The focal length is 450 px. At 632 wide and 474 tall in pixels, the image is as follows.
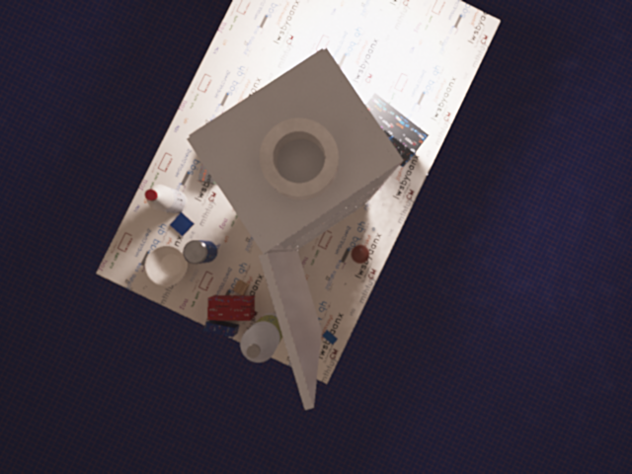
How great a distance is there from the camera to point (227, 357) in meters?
2.023

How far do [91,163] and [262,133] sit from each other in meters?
1.646

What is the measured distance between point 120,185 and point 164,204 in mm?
965

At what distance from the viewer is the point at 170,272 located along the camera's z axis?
4.457ft

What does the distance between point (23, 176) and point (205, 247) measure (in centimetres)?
133.1

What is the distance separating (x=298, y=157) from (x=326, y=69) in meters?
0.145

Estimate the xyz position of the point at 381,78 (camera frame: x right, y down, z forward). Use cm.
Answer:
(20.1, -48.2, 135.7)

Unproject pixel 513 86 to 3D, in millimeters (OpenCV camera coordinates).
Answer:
(910, -691, 2011)

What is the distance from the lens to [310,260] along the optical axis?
1.350 metres

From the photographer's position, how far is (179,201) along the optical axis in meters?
1.296

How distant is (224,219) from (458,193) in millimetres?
1135

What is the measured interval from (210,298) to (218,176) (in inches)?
25.62

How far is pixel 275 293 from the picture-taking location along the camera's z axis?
699 mm

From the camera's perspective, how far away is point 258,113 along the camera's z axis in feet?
2.319

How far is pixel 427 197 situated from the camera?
2011 millimetres

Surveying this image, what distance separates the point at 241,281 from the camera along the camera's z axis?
132.7 centimetres

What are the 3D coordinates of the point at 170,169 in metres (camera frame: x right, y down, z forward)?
(-0.433, -0.202, 1.370)

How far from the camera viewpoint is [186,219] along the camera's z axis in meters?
1.357
